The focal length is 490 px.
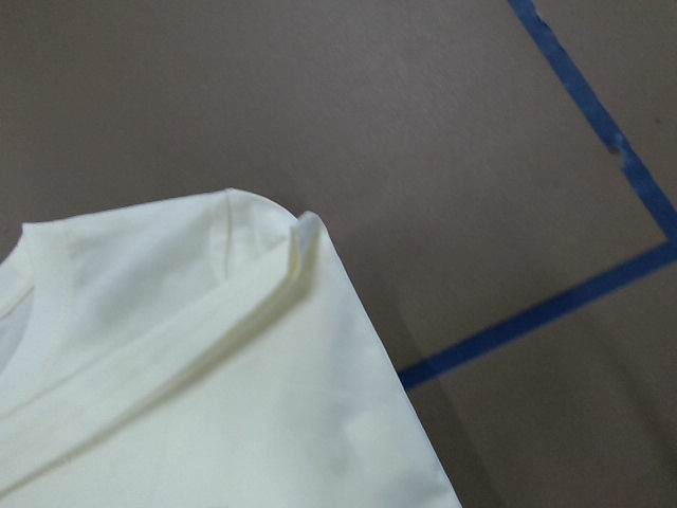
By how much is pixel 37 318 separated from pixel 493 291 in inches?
10.14

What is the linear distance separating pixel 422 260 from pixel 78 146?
221mm

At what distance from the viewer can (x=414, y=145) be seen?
25.5 centimetres

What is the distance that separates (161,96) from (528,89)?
0.682 ft

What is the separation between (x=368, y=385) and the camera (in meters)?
0.237

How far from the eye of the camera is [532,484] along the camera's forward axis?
219 millimetres

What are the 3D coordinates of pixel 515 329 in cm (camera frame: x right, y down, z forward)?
(8.3, 3.6, 23.0)

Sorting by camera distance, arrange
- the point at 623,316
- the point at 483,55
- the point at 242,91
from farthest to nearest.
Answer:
the point at 242,91
the point at 483,55
the point at 623,316

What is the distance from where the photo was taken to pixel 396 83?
0.863 feet

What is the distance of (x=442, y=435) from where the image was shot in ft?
0.754

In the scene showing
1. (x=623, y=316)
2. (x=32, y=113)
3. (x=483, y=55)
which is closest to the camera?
(x=623, y=316)

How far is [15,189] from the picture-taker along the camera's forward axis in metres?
0.306

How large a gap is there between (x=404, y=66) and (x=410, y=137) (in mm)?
41

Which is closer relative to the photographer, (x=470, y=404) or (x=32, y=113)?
(x=470, y=404)

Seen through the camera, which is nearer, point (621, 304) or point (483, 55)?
point (621, 304)

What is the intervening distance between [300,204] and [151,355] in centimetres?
11.5

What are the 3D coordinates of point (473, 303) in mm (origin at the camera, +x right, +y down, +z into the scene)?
(65, 25, 237)

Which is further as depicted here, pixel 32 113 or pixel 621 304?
pixel 32 113

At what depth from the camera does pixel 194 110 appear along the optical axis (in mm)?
287

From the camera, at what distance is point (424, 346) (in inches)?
9.38

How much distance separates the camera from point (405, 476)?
226 mm

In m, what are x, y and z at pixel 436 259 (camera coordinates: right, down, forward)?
(0.048, 0.004, 0.244)

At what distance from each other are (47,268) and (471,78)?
0.869 feet
